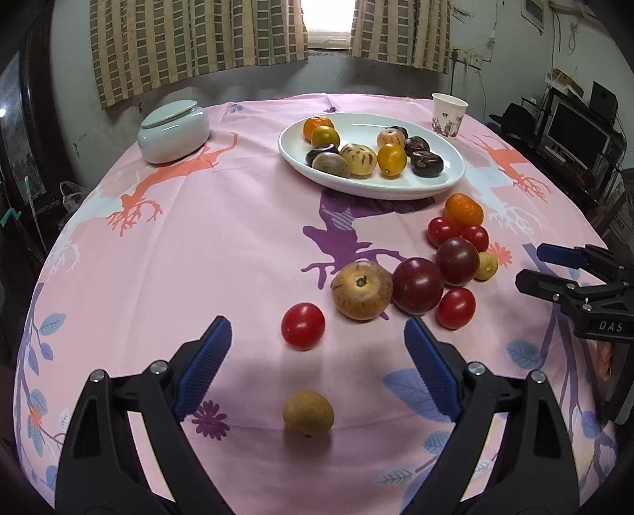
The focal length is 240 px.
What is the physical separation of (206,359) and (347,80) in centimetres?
111.7

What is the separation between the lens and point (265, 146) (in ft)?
1.10

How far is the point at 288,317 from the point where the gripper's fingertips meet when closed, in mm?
23

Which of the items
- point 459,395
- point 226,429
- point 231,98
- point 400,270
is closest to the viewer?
point 459,395

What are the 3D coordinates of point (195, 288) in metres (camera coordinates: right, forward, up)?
(-0.099, 0.181, -0.030)

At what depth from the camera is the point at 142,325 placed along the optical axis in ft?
0.50

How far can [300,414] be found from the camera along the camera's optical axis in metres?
0.11

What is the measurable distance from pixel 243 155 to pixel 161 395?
332mm

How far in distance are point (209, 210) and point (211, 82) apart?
2.930 feet

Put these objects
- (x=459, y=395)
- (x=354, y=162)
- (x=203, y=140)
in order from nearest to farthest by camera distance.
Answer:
(x=459, y=395) → (x=354, y=162) → (x=203, y=140)

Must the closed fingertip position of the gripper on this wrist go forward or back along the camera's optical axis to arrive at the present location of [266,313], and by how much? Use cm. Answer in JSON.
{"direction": "forward", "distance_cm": 4.0}

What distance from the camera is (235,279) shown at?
0.617ft

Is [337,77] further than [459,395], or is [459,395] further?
[337,77]

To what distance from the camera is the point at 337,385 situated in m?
0.14

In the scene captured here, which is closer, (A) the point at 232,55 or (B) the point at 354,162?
(B) the point at 354,162

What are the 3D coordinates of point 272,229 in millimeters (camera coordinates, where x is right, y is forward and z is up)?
(-41, 226, 20)

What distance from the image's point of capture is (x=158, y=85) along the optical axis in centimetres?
65.7

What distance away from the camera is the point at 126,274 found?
0.604ft

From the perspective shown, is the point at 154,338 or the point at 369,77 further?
the point at 369,77

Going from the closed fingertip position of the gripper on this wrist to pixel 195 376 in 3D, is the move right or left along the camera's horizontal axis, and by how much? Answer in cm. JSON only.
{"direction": "left", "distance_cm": 4.4}

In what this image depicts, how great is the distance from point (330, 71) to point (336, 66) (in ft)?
0.11

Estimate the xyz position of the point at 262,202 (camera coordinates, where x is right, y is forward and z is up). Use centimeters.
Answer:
(-5.8, 25.2, 5.2)

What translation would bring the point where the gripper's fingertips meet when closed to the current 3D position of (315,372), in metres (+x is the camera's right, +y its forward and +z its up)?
(-0.001, 0.012, -0.043)

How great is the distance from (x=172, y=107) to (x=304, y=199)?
299 mm

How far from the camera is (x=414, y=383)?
13.4 cm

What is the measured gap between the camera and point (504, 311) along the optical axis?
16.2 centimetres

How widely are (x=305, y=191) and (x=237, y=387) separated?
0.676ft
